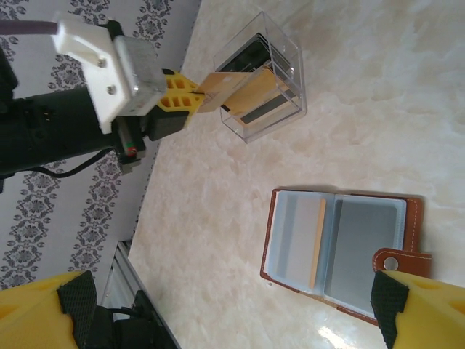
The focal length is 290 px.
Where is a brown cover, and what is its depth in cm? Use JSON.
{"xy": [414, 262], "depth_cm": 19.5}
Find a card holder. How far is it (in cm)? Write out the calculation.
Location: (327, 261)
Endpoints: (342, 310), (351, 193)
Size in the image = √((351 − 342)² + (310 − 193)²) = 117 px
Real size ≈ 10.2 cm
Depth = focal length × real size ÷ size in the image = 290 × 10.2 ÷ 117 = 25.3 cm
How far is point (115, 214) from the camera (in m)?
0.735
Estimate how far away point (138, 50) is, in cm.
18.8
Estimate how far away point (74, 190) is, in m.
0.670
